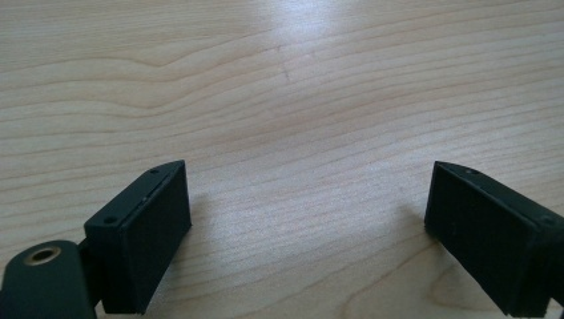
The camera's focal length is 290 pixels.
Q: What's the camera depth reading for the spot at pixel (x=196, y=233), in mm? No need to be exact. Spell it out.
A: one hundred two millimetres
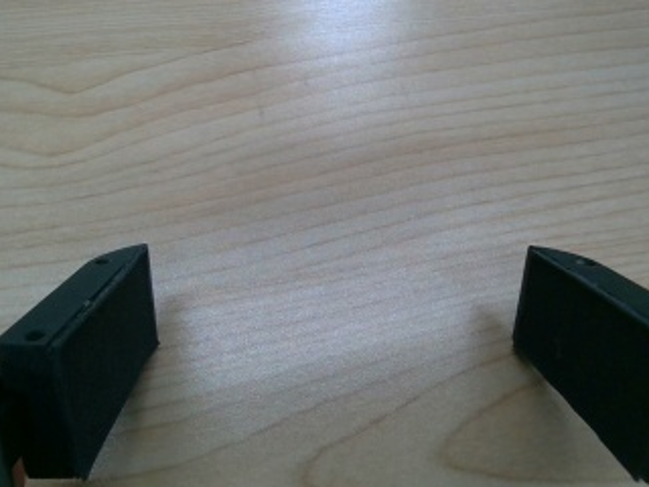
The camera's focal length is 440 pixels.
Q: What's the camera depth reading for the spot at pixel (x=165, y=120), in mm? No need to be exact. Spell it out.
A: one hundred thirty-one millimetres
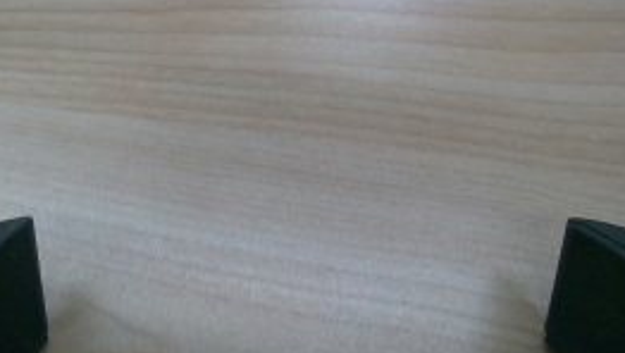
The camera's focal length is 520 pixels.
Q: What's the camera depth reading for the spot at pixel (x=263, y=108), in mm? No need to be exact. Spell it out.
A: one hundred twenty-two millimetres
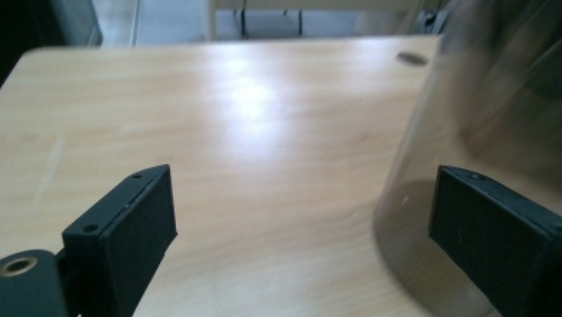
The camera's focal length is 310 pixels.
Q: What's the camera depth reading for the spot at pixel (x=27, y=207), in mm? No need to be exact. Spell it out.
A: two hundred twenty-six millimetres
